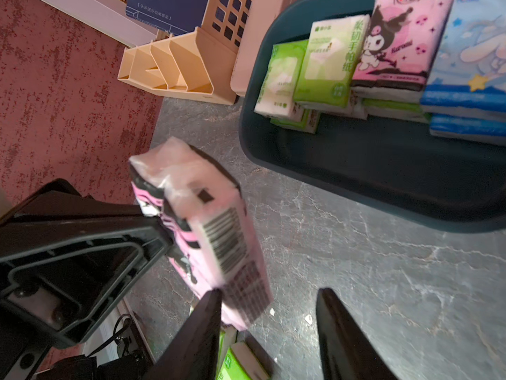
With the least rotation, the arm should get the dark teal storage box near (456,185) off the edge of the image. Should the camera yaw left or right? left
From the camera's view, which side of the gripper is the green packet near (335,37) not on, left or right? left
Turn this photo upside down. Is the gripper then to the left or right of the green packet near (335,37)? right
